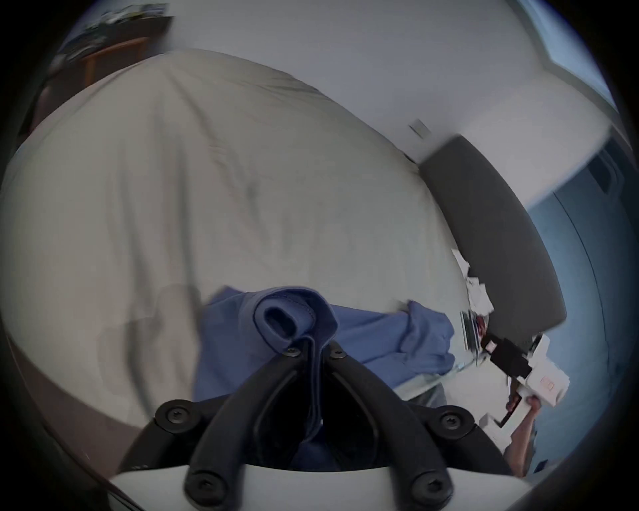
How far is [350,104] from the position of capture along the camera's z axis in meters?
1.021

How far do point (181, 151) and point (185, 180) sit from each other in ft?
0.250

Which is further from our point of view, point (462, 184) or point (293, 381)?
point (462, 184)

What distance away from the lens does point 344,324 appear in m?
0.283

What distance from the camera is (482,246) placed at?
2.581 feet

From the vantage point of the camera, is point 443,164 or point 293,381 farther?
point 443,164

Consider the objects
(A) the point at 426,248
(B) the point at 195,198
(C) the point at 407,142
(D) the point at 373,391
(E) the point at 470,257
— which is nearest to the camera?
(D) the point at 373,391

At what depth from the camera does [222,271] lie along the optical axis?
8.49 inches

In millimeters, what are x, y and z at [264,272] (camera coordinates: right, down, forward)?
(-75, 21, 250)

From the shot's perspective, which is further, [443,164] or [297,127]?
[443,164]

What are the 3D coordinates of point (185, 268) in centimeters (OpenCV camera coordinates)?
(-16.1, 1.5, 19.0)

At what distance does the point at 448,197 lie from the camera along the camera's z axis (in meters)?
1.030

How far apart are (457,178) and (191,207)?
1417 millimetres

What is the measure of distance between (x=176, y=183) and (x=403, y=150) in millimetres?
1639

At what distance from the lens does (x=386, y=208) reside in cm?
57.6

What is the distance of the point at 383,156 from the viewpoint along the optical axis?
0.923 m

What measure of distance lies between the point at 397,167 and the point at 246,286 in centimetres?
109.2

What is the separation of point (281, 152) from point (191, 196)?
9.87 inches

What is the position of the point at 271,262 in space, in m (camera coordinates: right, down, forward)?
(-0.068, 0.009, 0.262)

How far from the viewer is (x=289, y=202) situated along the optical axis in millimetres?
336

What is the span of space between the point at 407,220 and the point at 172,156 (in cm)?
71.7

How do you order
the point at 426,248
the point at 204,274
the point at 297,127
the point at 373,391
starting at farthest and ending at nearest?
the point at 426,248, the point at 297,127, the point at 204,274, the point at 373,391

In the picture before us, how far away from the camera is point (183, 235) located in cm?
20.3
